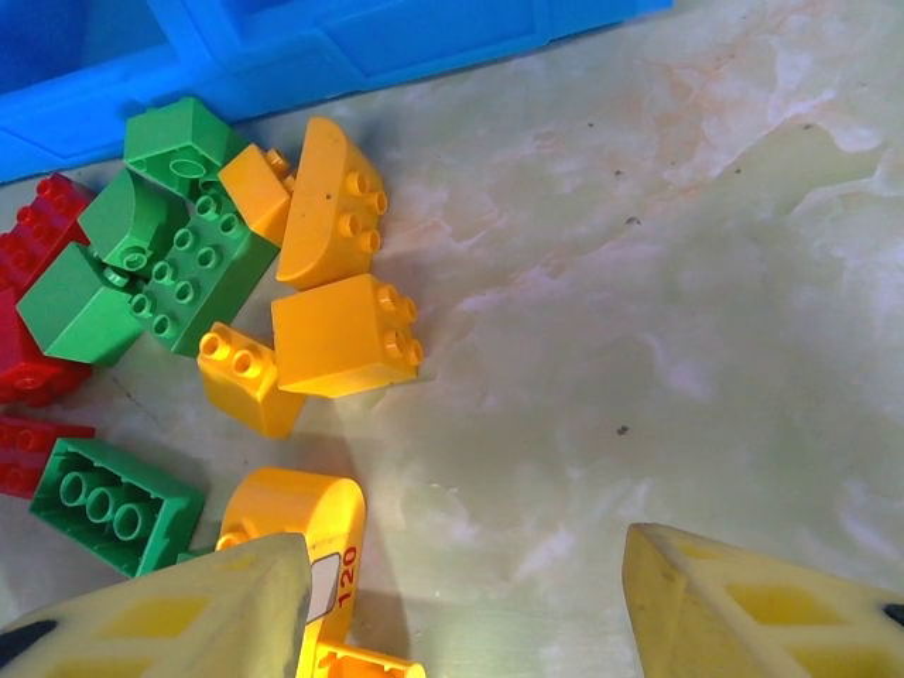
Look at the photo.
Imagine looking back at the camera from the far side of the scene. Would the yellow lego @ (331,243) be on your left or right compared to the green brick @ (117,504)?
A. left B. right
A

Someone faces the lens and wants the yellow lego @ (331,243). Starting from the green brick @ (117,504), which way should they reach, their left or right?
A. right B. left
B

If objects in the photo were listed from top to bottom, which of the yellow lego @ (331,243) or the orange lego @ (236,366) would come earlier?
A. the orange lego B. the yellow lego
B

